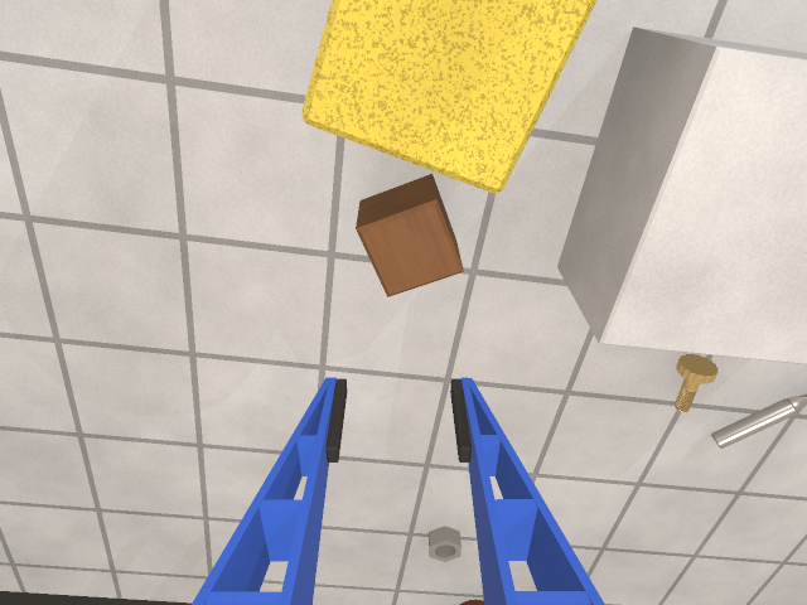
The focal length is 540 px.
Q1. How distant is the bolt @ (694, 376) from the gripper fingertips?
A1. The bolt @ (694, 376) is 0.142 m away.

Q2. Please say if the box @ (697, 202) is on the left or right of the tool.
A2. From what I can see, right.

Q3. How deep is the block @ (409, 236) relative to the fingertips, in the gripper's pointing direction?
A3. About 0.051 m, forward only.

Q4. sideways offset the nut @ (444, 543) vs gripper
A4. 0.022 m right, roughly.

Q5. gripper has to go right for the drill bit @ (759, 421)?
A5. Yes.

Q6. By how much, and which way, is the block @ (409, 236) off to the side of the gripper?
A6. 0.003 m right to line up with the block @ (409, 236).

